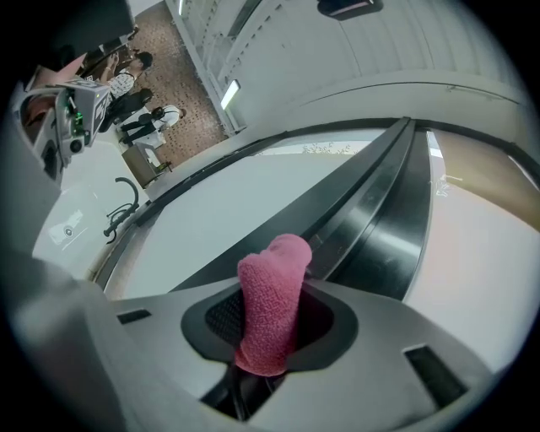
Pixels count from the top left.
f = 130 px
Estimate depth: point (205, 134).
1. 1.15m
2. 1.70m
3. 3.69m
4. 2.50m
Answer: 4.
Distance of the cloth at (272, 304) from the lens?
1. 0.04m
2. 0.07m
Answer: 2.
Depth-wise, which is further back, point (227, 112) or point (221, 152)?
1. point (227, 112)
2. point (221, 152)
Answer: 1.
